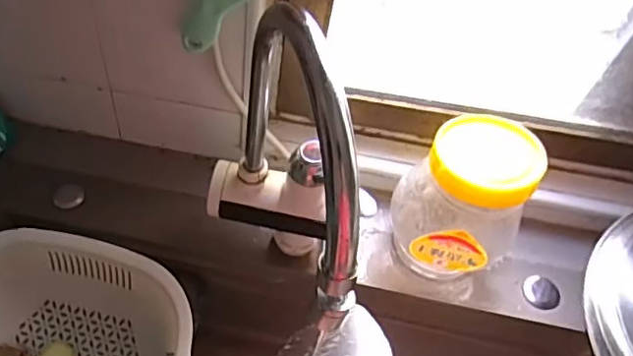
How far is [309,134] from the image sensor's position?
679 millimetres

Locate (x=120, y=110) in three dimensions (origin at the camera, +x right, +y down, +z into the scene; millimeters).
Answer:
(-240, -83, 676)

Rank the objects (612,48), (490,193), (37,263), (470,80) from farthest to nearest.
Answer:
1. (470,80)
2. (612,48)
3. (37,263)
4. (490,193)

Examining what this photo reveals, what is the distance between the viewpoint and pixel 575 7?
0.666 m

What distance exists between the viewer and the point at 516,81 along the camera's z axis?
0.724 meters

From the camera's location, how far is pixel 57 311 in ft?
2.041

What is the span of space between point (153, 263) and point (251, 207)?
0.115 m

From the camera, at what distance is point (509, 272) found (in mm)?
661

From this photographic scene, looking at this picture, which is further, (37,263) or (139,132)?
(139,132)

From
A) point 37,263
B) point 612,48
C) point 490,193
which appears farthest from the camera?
point 612,48

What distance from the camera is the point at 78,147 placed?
66.7cm

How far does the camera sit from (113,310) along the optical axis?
0.634 metres

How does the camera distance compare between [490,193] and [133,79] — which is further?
[133,79]

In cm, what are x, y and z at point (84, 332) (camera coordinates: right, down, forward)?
(-26.8, 17.9, 62.3)

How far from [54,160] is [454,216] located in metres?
0.458

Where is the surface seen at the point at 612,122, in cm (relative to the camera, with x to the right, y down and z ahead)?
(30.2, -5.7, 65.8)

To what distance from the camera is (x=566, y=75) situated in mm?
703

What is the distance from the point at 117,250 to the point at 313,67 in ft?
1.199

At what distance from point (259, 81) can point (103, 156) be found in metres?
0.314

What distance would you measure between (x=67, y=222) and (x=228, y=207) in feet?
0.701

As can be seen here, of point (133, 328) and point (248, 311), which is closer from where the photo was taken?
point (133, 328)

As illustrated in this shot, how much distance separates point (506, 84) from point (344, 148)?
48.6cm

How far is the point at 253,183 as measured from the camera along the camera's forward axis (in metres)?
0.547
